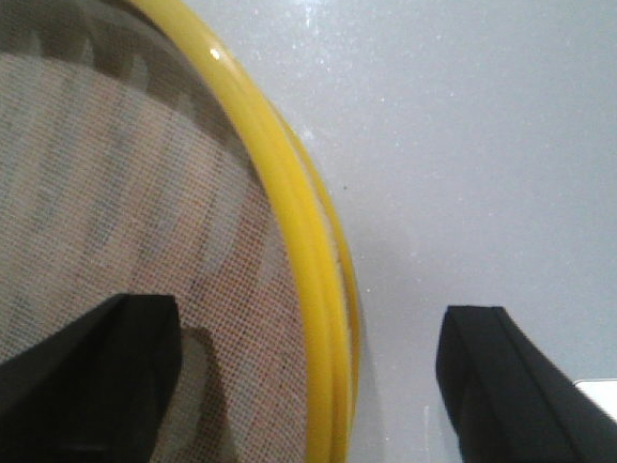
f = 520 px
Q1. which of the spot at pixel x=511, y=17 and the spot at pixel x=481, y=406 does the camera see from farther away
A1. spot at pixel x=511, y=17

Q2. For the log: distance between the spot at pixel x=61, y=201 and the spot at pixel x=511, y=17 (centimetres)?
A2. 14.2

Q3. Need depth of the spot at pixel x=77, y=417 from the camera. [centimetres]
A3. 7.8

